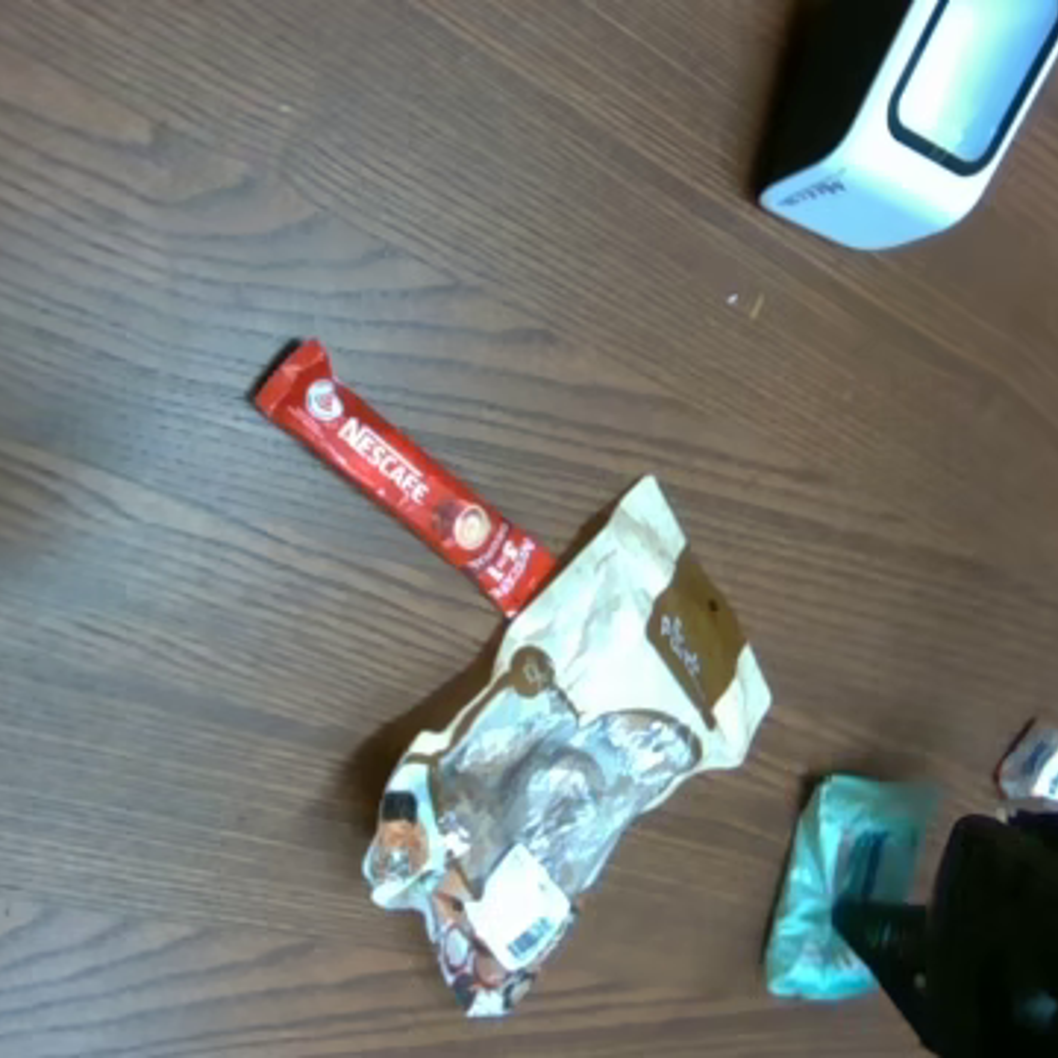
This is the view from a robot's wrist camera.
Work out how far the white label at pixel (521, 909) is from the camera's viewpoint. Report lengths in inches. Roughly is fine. It's about 17 inches away.
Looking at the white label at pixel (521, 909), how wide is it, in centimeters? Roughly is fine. Just about 4 centimeters.
